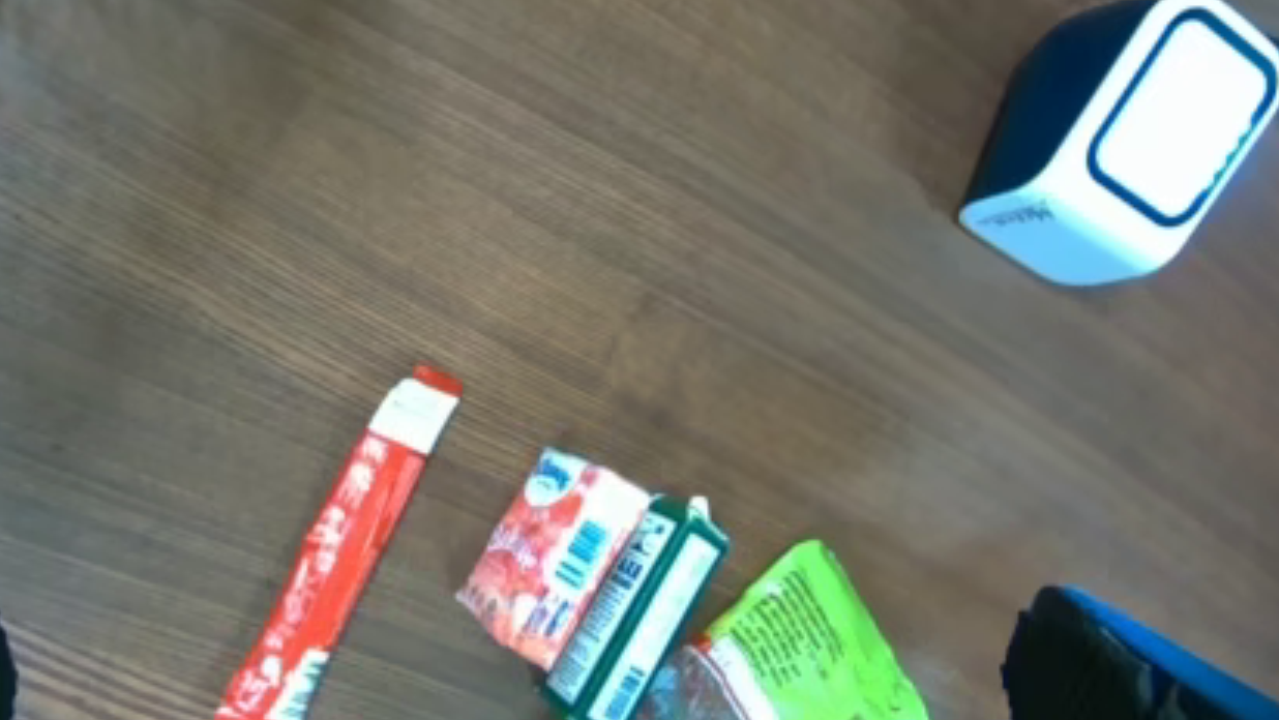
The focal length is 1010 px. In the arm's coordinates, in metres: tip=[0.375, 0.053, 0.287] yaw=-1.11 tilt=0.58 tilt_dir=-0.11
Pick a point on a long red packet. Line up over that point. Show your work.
Long red packet: at (268, 699)
Going straight down, the gripper lands at: (242, 393)
Error right in the image ≈ 0.011 m
Error up in the image ≈ -0.114 m
Image right, in the arm's axes = (cos(yaw), sin(yaw)) = (cos(-1.11), sin(-1.11)) = (0.445, -0.896)
Image up, in the arm's axes = (-sin(yaw), cos(yaw)) = (0.896, 0.445)
Move = error right × image right + error up × image up = 0.011 × (0.445, -0.896) + (-0.114) × (0.896, 0.445) = (-0.097, -0.061) m
New position = tip + move = (0.375, 0.053) + (-0.097, -0.061) = (0.278, -0.008) m
Distance to move = √((-0.097)² + (-0.061)²) = 0.115 m
Already lined up (within 0.02 m)? 0.115 ≥ 0.02, so no
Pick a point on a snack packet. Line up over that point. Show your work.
Snack packet: at (569, 519)
Going straight down, the gripper lands at: (242, 393)
Error right in the image ≈ 0.113 m
Error up in the image ≈ -0.045 m
Image right, in the arm's axes = (cos(yaw), sin(yaw)) = (cos(-1.11), sin(-1.11)) = (0.445, -0.896)
Image up, in the arm's axes = (-sin(yaw), cos(yaw)) = (0.896, 0.445)
Move = error right × image right + error up × image up = 0.113 × (0.445, -0.896) + (-0.045) × (0.896, 0.445) = (0.010, -0.121) m
New position = tip + move = (0.375, 0.053) + (0.010, -0.121) = (0.385, -0.068) m
Distance to move = √(0.010² + (-0.121)²) = 0.121 m
Already lined up (within 0.02 m)? 0.121 ≥ 0.02, so no
